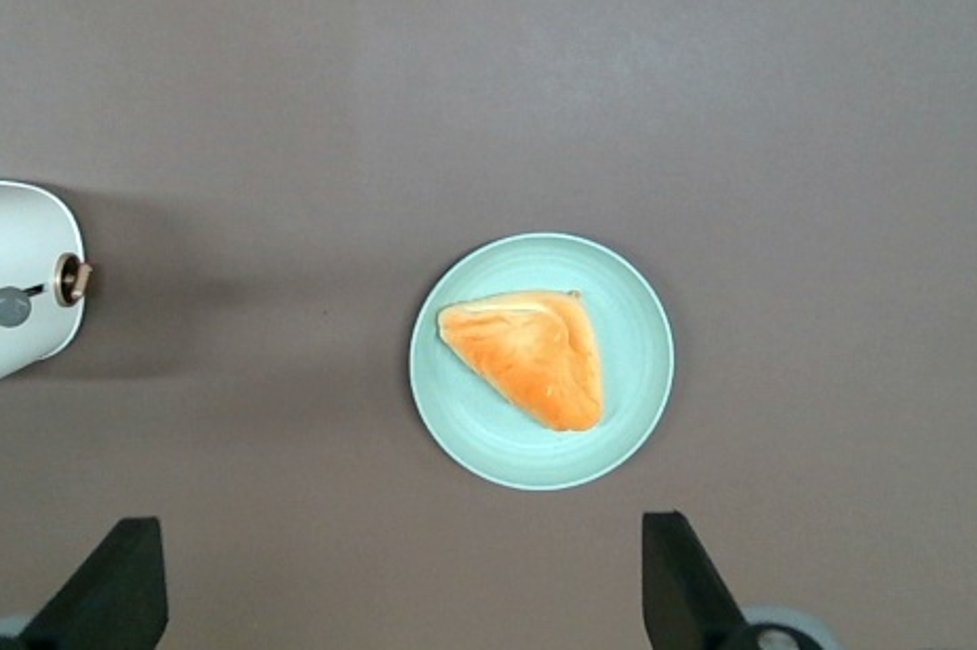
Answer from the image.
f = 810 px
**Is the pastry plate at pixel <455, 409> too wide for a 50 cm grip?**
No

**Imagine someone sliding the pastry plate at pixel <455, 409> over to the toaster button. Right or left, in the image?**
Left

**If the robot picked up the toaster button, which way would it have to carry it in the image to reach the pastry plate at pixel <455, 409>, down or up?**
Down

